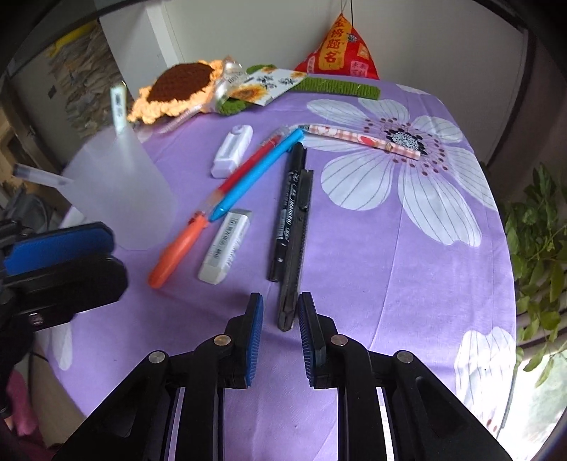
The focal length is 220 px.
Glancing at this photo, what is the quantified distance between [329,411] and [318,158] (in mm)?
202

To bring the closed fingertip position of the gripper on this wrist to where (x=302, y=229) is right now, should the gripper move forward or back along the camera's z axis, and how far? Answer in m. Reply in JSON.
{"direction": "forward", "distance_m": 0.021}

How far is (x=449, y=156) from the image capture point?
0.182 meters

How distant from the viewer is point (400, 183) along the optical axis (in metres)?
0.168

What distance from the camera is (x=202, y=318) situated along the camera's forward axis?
0.133 meters

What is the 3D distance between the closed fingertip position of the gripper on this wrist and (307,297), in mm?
21

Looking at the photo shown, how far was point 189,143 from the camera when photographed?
244 mm

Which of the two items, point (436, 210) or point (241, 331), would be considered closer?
point (241, 331)

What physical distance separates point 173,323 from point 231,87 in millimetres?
283

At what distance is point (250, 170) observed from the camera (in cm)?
18.7

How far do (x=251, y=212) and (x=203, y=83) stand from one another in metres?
0.273

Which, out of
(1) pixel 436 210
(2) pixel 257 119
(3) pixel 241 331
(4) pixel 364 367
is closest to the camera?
(4) pixel 364 367

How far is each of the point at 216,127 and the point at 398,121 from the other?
0.778 feet

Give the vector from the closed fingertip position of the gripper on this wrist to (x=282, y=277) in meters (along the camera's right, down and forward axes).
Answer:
(-0.001, -0.014, 0.009)

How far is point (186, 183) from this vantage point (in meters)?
0.203

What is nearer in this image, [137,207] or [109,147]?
[109,147]

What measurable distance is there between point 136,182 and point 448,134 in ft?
1.154

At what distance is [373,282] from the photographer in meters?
0.131

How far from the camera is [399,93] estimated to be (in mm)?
263

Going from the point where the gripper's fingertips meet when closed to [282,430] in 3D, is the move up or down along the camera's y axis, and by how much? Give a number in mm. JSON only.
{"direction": "down", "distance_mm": 73}

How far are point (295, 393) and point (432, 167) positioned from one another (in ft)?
0.761

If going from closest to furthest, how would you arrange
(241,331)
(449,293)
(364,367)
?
(364,367)
(241,331)
(449,293)

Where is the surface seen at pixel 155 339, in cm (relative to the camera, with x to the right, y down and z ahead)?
(-9.1, 7.0, 12.8)

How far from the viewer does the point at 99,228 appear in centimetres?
7.0

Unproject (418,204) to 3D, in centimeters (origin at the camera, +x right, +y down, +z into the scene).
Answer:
(11.5, -3.2, 15.7)

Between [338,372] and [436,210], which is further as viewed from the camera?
[436,210]

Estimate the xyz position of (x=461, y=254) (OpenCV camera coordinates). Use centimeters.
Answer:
(14.1, 1.0, 12.8)
